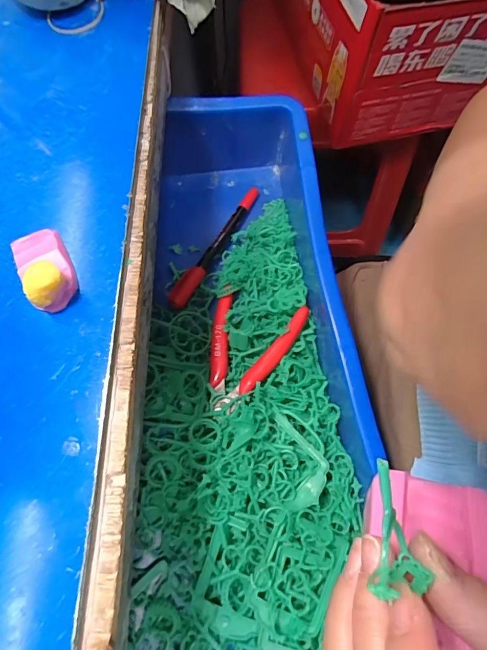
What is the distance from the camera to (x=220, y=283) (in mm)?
354

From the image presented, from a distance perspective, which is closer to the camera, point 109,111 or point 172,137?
point 109,111

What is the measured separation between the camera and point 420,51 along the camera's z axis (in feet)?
1.495

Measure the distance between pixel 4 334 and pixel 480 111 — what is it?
1.030ft

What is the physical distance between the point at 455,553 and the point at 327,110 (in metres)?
0.545

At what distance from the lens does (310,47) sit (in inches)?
21.89

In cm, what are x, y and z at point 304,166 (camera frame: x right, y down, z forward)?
(4.9, -12.6, 31.8)

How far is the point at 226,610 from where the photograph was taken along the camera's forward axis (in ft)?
0.867

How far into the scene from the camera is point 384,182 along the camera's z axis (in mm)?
766

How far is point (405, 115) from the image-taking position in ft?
1.776

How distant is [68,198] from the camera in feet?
0.718

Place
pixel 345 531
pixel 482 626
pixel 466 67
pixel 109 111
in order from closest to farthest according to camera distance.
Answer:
pixel 482 626, pixel 109 111, pixel 345 531, pixel 466 67

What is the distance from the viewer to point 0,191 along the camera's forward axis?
0.723ft

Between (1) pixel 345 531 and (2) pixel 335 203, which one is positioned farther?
(2) pixel 335 203

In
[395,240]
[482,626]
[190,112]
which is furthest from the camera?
[395,240]

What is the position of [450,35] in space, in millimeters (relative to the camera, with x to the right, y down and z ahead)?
(230, -322, 445)

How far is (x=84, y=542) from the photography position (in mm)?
163

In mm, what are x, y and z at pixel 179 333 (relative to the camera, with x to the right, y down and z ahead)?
(-53, 7, 329)

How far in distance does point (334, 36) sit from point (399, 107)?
0.121 meters

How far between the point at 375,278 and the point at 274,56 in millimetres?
469

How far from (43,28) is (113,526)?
0.304m

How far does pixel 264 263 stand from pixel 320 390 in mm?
121

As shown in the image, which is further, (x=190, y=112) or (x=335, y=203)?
(x=335, y=203)
